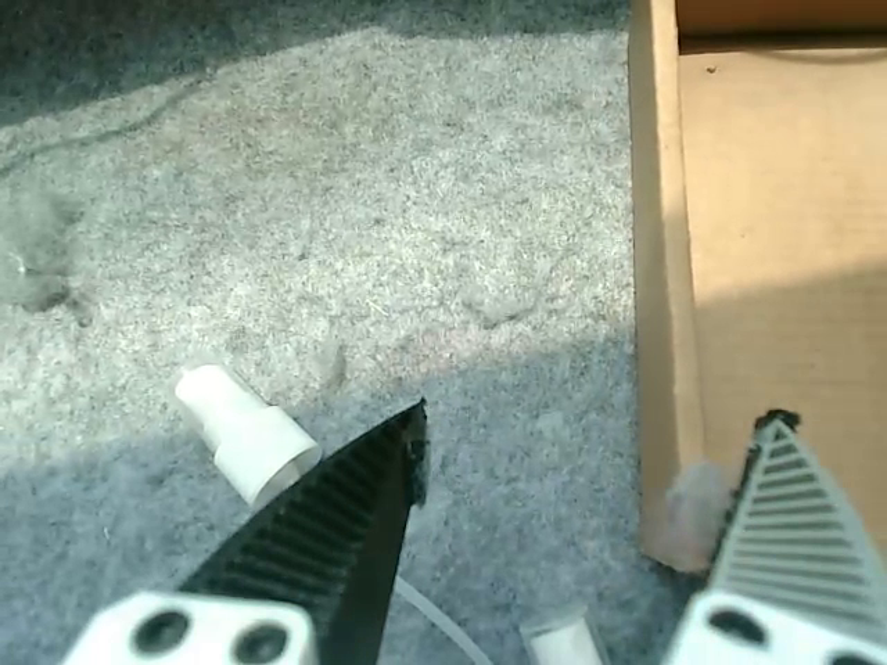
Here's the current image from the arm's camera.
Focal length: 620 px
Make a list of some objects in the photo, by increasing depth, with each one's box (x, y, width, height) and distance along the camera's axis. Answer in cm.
white plastic connector: [175, 364, 148, 144], 15.5 cm
cardboard box: [629, 0, 258, 569], 17.8 cm

